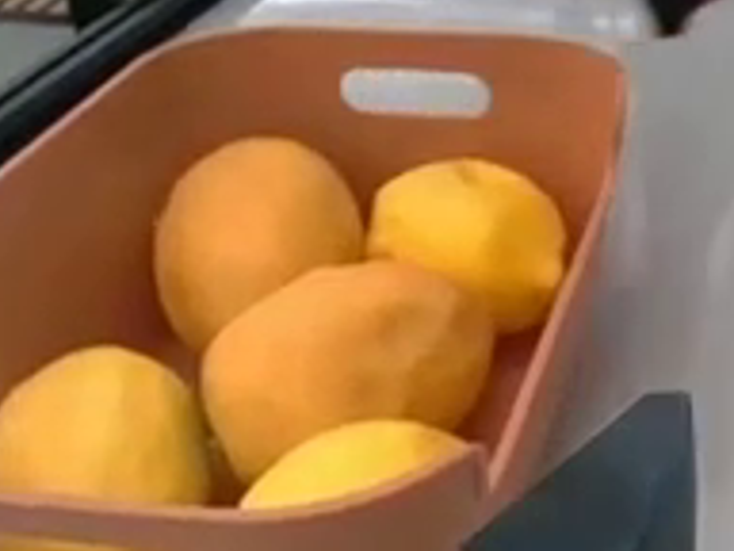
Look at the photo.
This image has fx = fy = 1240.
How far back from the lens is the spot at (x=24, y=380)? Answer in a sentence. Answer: Measured from the camera, the spot at (x=24, y=380) is 34.6 cm away.
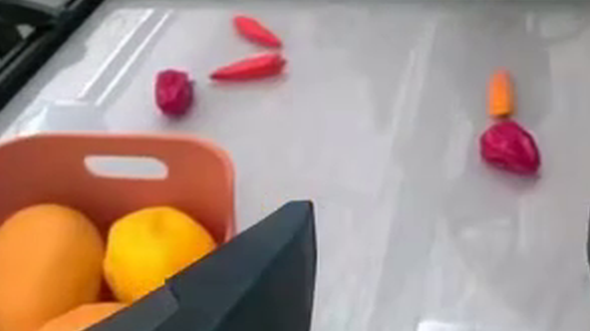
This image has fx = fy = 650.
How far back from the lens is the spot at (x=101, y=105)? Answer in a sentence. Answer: Measured from the camera, the spot at (x=101, y=105) is 51.2 cm away.
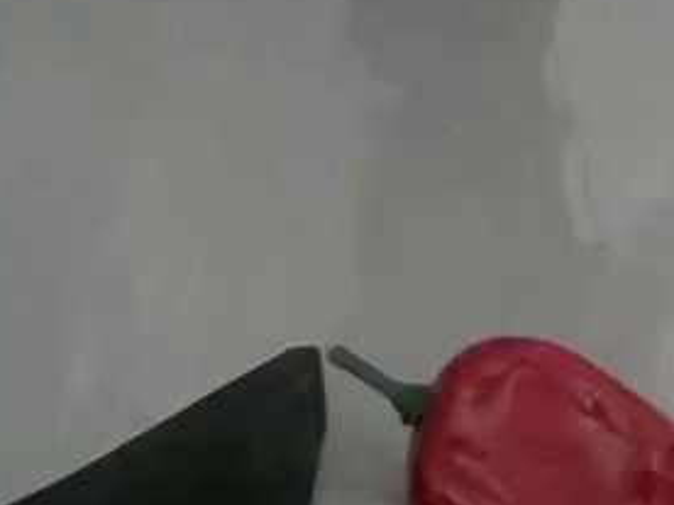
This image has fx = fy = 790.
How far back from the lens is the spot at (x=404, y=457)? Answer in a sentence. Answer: Measured from the camera, the spot at (x=404, y=457) is 10.4 cm away.
